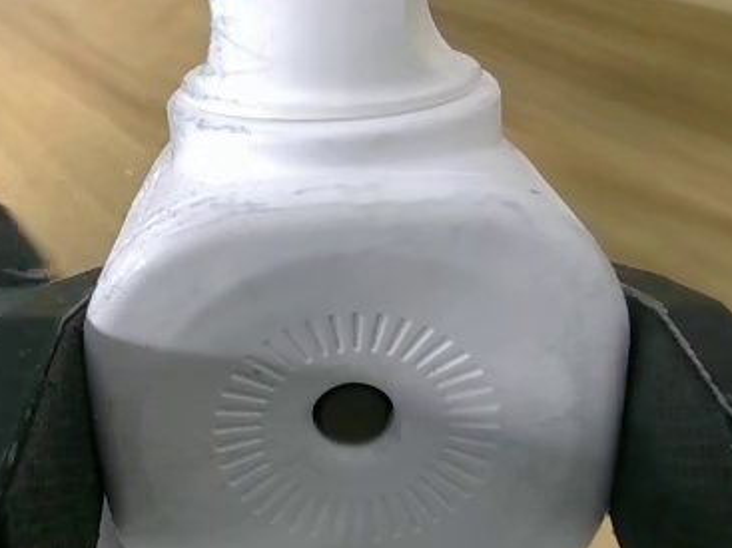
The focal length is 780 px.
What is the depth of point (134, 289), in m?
0.08
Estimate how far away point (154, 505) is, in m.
0.08
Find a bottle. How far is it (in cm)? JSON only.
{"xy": [360, 323], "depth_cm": 7.6}
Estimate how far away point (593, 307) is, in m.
0.07
